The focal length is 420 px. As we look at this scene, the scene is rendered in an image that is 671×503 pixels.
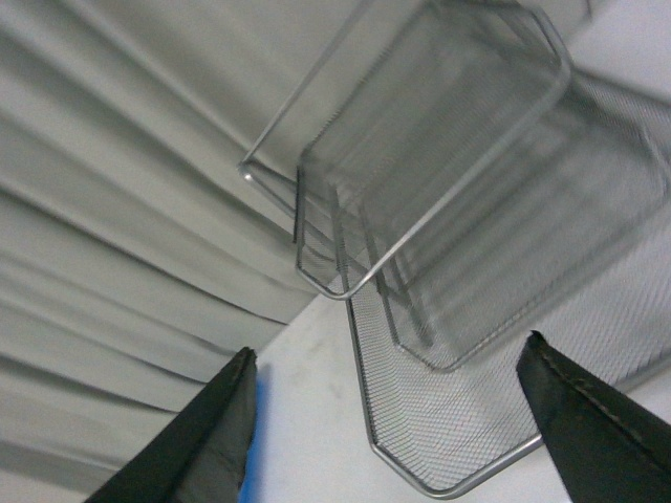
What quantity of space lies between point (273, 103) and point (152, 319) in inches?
16.91

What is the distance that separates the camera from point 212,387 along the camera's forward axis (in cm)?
8.2

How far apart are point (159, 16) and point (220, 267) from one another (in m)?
0.36

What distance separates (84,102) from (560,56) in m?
0.51

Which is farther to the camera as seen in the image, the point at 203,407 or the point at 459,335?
the point at 459,335

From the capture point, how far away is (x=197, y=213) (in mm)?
602

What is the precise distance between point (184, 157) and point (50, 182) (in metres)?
0.19

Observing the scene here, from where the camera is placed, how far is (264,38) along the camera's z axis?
1.678 ft

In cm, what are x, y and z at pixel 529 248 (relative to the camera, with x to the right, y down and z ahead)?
(19.6, -0.8, 42.1)

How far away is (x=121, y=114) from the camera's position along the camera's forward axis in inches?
20.33

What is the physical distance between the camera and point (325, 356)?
0.61 meters

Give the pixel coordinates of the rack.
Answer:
[461, 209]

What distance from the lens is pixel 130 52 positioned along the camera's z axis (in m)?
0.48

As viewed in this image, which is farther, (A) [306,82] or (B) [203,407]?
(A) [306,82]

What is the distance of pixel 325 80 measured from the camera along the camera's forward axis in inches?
21.55

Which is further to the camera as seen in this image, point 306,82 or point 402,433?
point 306,82

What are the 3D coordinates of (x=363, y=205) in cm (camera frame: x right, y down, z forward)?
(4.2, -8.0, 65.5)

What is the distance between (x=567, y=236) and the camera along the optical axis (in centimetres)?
39.2
